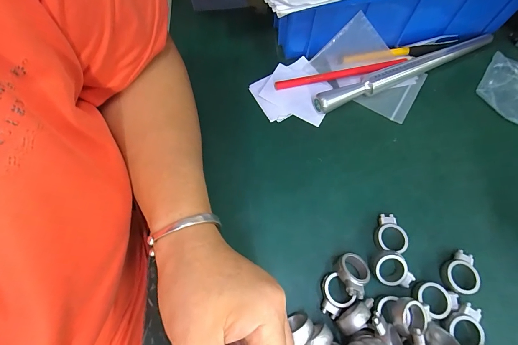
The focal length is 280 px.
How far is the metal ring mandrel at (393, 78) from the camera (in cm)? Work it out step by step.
Opposite edges: (315, 106), (493, 37)
True span: about 21.5 cm
Apparent span = sqrt((493 - 315)^2 + (106 - 37)^2) = 191 px
Depth = focal length * true span / apparent span = 280 * 21.5 / 191 = 31.5 cm
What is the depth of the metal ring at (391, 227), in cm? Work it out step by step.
Opposite edges: (391, 214), (391, 251)
True span: about 3.2 cm
Apparent span = 251 - 214 = 37 px
Depth = focal length * true span / apparent span = 280 * 3.2 / 37 = 24.2 cm
